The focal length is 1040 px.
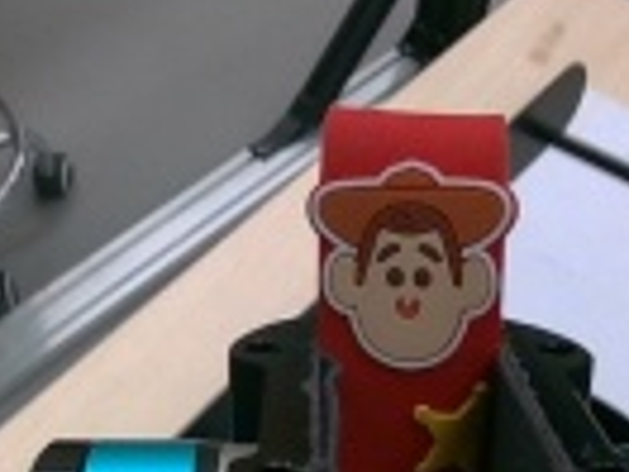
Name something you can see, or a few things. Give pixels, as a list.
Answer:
- red strap (412, 379)

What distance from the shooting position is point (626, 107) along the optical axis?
0.603 meters

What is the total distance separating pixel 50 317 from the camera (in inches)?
50.72

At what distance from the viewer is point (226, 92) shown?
5.260 feet

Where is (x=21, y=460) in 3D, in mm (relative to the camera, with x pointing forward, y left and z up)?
(442, 129, -98)

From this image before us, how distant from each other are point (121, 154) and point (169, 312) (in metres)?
1.023

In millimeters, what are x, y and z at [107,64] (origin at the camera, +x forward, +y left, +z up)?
(1633, 322, 261)

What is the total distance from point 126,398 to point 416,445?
39.7cm

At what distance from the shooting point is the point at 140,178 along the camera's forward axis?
4.821 feet

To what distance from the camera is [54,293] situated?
51.70 inches

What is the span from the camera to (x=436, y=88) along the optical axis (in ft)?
2.072

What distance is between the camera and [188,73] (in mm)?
1632

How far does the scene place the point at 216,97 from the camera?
1.596 meters
